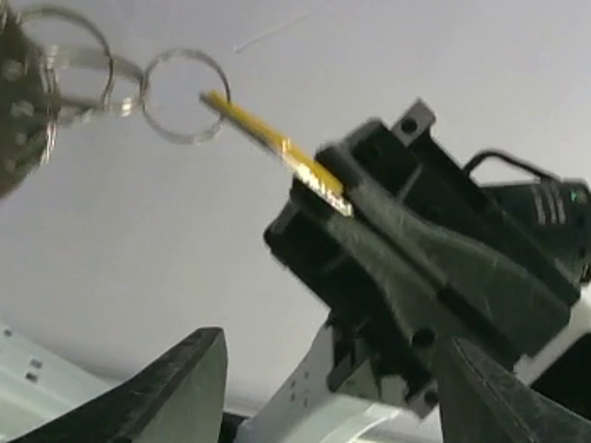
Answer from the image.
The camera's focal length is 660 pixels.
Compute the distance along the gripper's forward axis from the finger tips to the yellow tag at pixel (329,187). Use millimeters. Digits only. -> 36
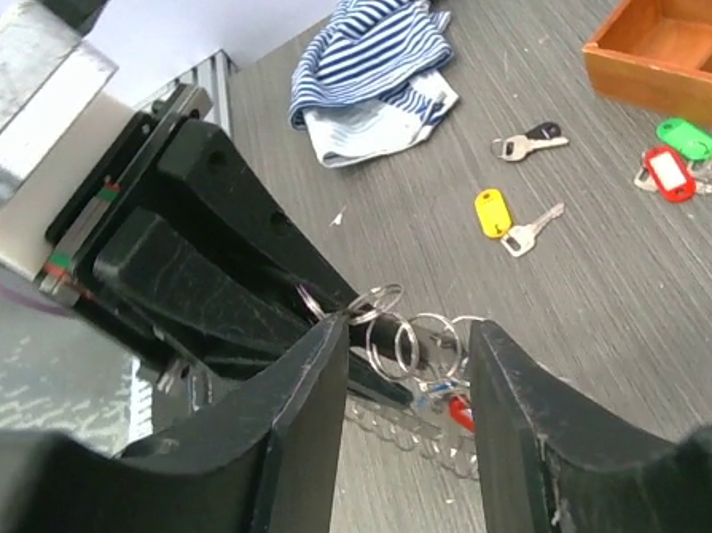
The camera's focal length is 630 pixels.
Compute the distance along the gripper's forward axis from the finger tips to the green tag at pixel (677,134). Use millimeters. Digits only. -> 270
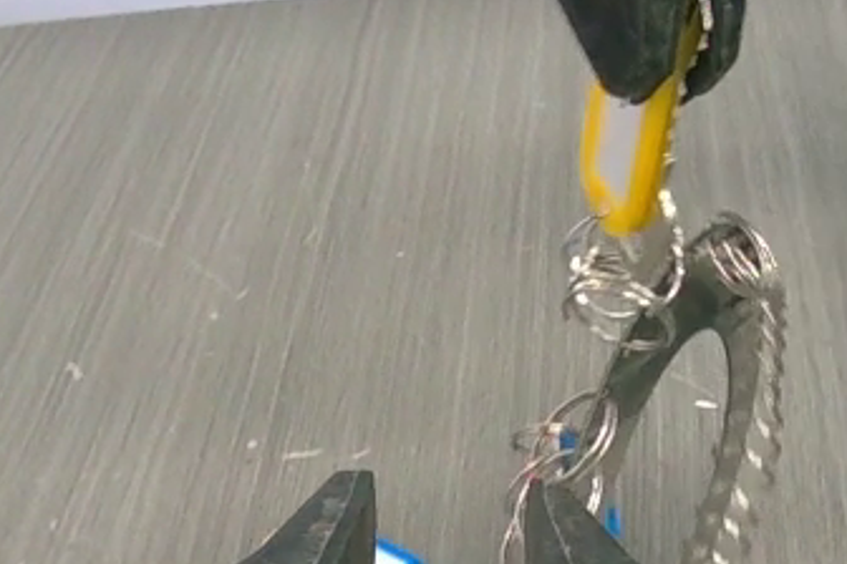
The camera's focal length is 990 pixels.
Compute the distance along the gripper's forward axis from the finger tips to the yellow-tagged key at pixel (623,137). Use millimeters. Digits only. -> 51
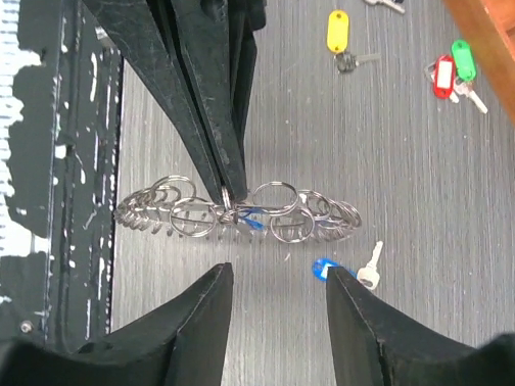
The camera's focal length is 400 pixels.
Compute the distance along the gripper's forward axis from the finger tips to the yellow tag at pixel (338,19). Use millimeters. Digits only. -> 377
